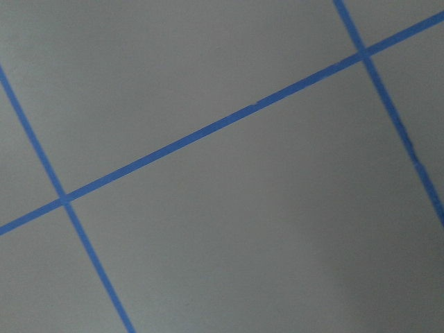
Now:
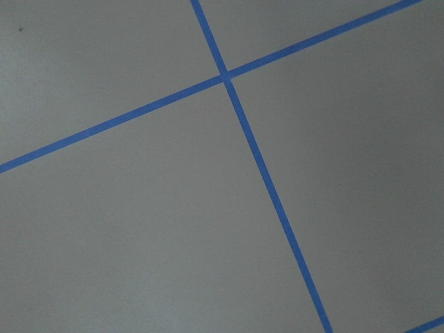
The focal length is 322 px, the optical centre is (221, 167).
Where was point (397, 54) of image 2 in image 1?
[238, 168]
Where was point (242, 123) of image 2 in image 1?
[86, 244]
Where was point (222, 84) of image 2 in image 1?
[61, 207]
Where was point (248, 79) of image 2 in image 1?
[87, 200]
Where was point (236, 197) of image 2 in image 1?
[86, 315]
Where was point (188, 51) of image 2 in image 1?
[29, 176]
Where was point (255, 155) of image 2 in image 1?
[101, 275]
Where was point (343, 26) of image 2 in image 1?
[178, 141]
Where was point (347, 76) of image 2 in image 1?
[187, 193]
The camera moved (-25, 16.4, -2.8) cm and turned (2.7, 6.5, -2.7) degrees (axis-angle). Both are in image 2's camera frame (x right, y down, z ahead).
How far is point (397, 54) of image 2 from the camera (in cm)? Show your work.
Match in image 1: (238, 168)
Lens distortion: small
Corrected for the turn = (238, 168) rotated by (-2.7, -6.5, 2.7) degrees = (201, 183)
Disparity in x = 201 - 397 = -196 px
Pixels from centre = 201 - 221 = -20 px
Depth = (focal length * move right - pixels from centre * move ahead) / disparity = (322 * (-25) - (-20) * (-2.8)) / (-196) = (-8050 - 56) / (-196) = -8106 / (-196) = 41.4 cm
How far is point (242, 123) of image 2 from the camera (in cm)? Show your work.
Match in image 1: (86, 244)
Lens distortion: small
Corrected for the turn = (86, 244) rotated by (-2.7, -6.5, 2.7) degrees = (34, 257)
Disparity in x = 34 - 242 = -208 px
Pixels from centre = 34 - 221 = -187 px
Depth = (focal length * move right - pixels from centre * move ahead) / disparity = (322 * (-25) - (-187) * (-2.8)) / (-208) = (-8050 - 523.6) / (-208) = -8573.6 / (-208) = 41.2 cm
